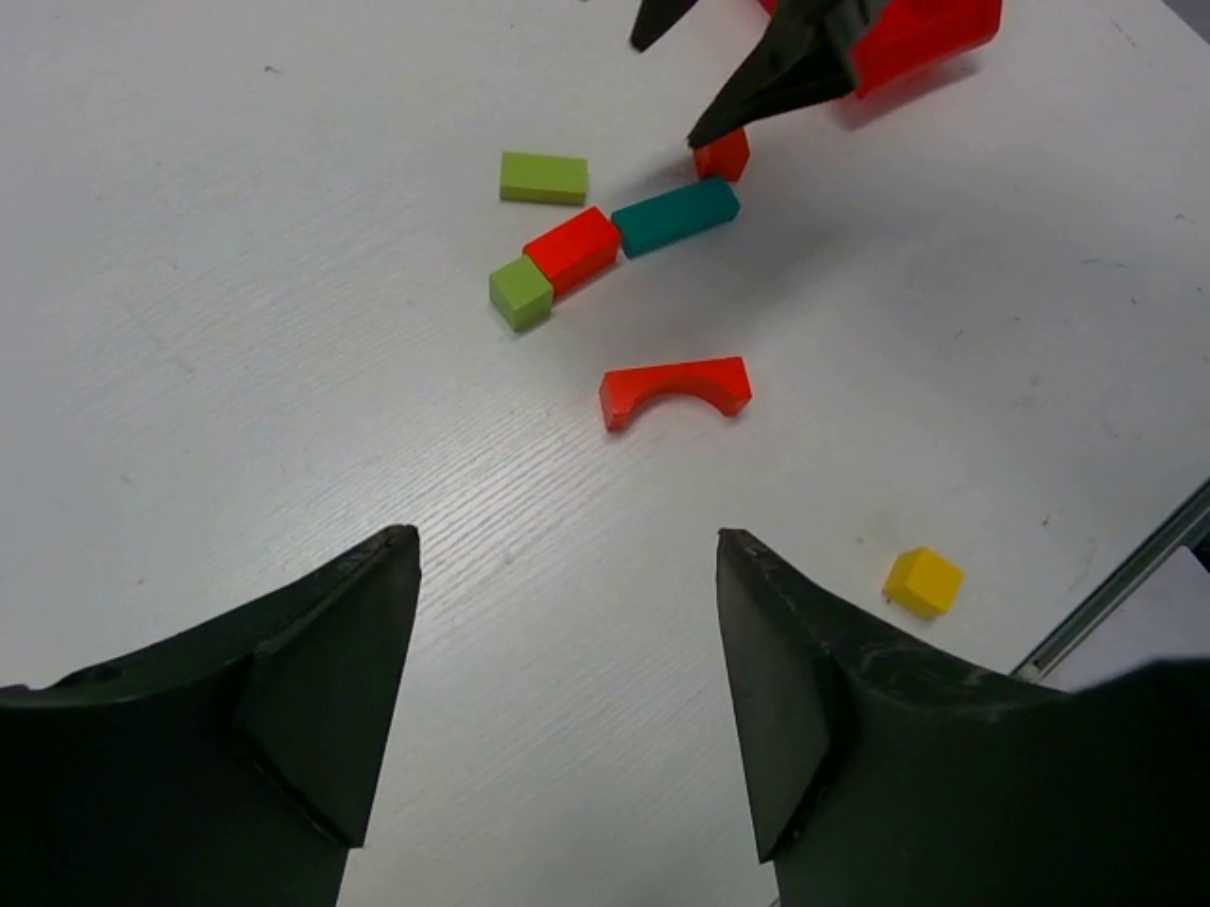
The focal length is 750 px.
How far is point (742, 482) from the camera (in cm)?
40.0
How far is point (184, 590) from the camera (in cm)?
34.8
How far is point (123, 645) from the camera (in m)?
0.34
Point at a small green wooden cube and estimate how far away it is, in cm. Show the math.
Pixel: (522, 293)
Edge pixels: (501, 268), (542, 320)
Size in the image = sqrt((542 - 501)^2 + (320 - 268)^2) = 66 px
Physical size: about 3.5 cm
Depth = focal length * physical size / size in the image = 750 * 3.5 / 66 = 39.8 cm
